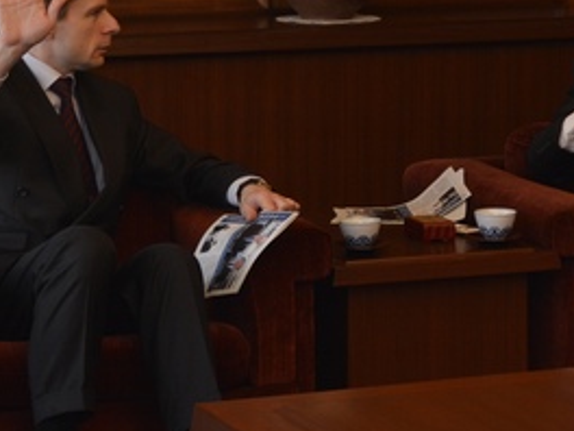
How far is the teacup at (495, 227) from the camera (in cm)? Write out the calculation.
Opposite edges: (473, 217), (516, 217)
Real size ≈ 9.6 cm
Apparent size = 516 - 473 = 43 px
Focal length ≈ 2120 px
Depth = focal length * real size / apparent size = 2120 * 9.6 / 43 = 473.3 cm
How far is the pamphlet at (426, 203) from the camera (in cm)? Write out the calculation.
Opposite edges: (334, 208), (467, 207)
Real size ≈ 32.2 cm
Apparent size = sqrt((467 - 334)^2 + (208 - 207)^2) = 133 px
Depth = focal length * real size / apparent size = 2120 * 32.2 / 133 = 513.3 cm
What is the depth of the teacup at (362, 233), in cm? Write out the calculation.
Opposite edges: (338, 226), (381, 226)
Real size ≈ 9.5 cm
Apparent size = 381 - 338 = 43 px
Depth = focal length * real size / apparent size = 2120 * 9.5 / 43 = 468.4 cm
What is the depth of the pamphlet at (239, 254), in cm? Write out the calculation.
Opposite edges: (272, 211), (205, 296)
Real size ≈ 22.4 cm
Apparent size = sqrt((272 - 205)^2 + (296 - 211)^2) = 108 px
Depth = focal length * real size / apparent size = 2120 * 22.4 / 108 = 439.7 cm
